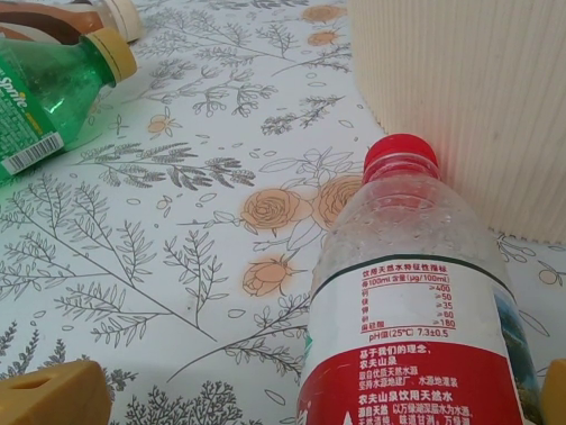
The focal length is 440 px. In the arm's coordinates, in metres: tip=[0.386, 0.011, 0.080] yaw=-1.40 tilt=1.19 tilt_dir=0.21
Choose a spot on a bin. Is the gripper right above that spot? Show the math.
Bin: at (523, 78)
Going straight down, the gripper lands at: (325, 386)
Gap right in the image ≈ 0.064 m
Gap up in the image ≈ 0.087 m
Image right, in the arm's axes = (cos(yaw), sin(yaw)) = (cos(-1.40), sin(-1.40)) = (0.170, -0.985)
Image up, in the arm's axes = (-sin(yaw), cos(yaw)) = (0.985, 0.170)
Move = gap right * image right + gap up * image up = 0.064 * (0.170, -0.985) + 0.087 * (0.985, 0.170) = (0.097, -0.048) m
Goal = tip + move = (0.386, 0.011) + (0.097, -0.048) = (0.483, -0.037) m
Distance to move = sqrt(0.097^2 + (-0.048)^2) = 0.108 m
Lined up (within 0.02 m)? 0.108 >= 0.02, so no
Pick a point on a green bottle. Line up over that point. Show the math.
Green bottle: at (29, 110)
Going straight down, the gripper lands at: (325, 386)
Gap right in the image ≈ -0.154 m
Gap up in the image ≈ 0.155 m
Image right, in the arm's axes = (cos(yaw), sin(yaw)) = (cos(-1.40), sin(-1.40)) = (0.170, -0.985)
Image up, in the arm's axes = (-sin(yaw), cos(yaw)) = (0.985, 0.170)
Move = gap right * image right + gap up * image up = -0.154 * (0.170, -0.985) + 0.155 * (0.985, 0.170) = (0.126, 0.178) m
Goal = tip + move = (0.386, 0.011) + (0.126, 0.178) = (0.512, 0.189) m
Distance to move = sqrt(0.126^2 + 0.178^2) = 0.218 m
Lined up before moving (within 0.02 m)? 0.218 >= 0.02, so no
